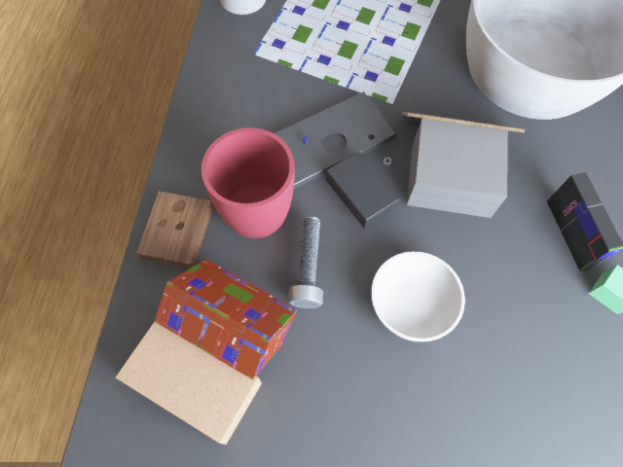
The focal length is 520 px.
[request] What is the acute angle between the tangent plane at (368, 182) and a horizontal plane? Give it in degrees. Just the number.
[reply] 0
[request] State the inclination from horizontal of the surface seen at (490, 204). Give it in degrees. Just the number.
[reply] 90
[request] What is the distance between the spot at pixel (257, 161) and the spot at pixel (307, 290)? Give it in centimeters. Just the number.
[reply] 16.6
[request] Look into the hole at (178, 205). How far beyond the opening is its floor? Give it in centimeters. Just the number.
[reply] 0.4
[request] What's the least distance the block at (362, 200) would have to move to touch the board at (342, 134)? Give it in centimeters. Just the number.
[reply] 0.5
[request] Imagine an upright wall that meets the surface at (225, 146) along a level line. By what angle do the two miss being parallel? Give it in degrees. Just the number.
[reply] 1
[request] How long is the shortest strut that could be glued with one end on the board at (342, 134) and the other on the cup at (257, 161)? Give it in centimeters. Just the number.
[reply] 1.2
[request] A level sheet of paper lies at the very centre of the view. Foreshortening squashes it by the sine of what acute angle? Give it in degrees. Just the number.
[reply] 66
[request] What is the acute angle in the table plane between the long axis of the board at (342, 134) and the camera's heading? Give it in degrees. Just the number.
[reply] 58
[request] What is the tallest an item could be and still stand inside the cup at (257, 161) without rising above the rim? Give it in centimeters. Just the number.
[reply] 9.8
